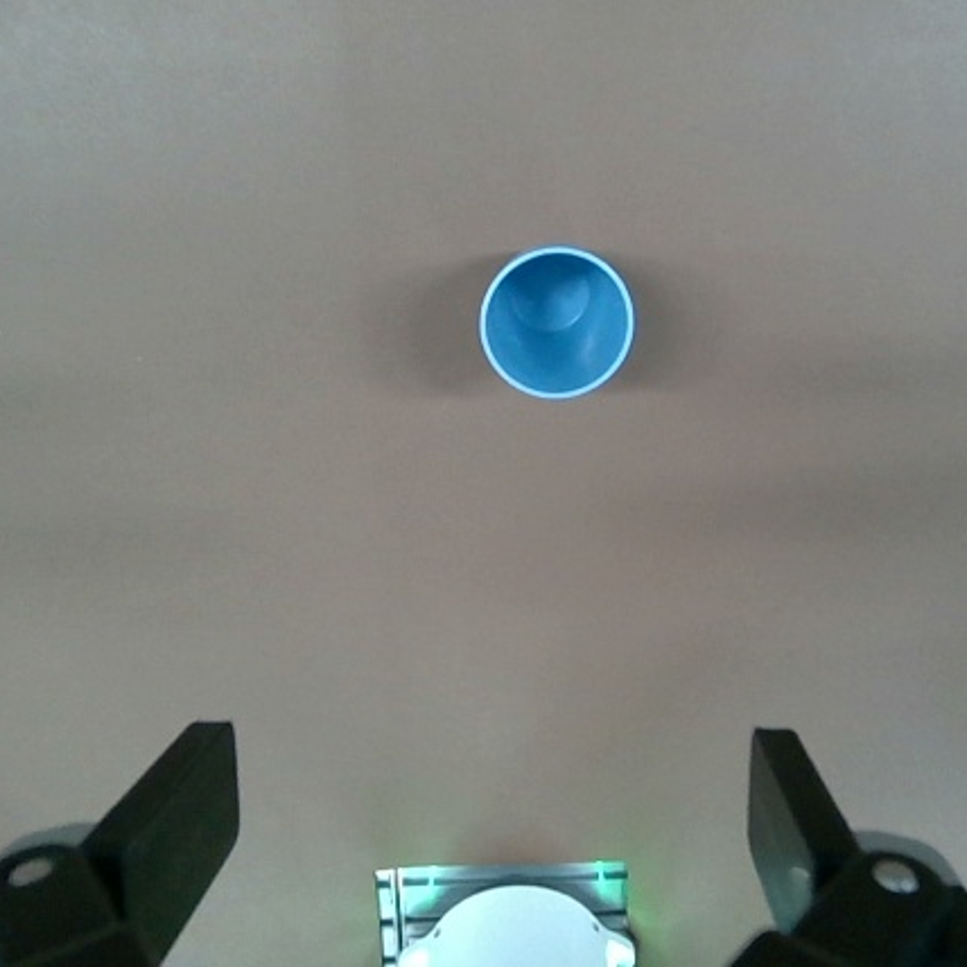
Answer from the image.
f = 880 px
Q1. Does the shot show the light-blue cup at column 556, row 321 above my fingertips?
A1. yes

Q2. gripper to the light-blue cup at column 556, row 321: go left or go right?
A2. right

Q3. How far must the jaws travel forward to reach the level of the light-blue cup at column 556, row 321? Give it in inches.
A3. approximately 15.7 inches

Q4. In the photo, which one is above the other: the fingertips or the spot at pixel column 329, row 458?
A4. the spot at pixel column 329, row 458

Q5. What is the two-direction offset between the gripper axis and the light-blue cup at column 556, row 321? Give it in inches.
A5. right: 0.5 inches, up: 3.2 inches

